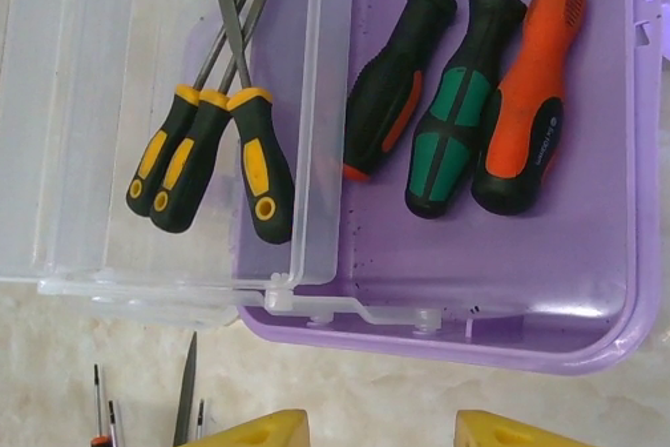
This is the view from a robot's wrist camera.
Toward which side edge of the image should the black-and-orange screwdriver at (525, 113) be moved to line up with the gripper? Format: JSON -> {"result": "left"}
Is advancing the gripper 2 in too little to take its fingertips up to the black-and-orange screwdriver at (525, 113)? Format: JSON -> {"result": true}
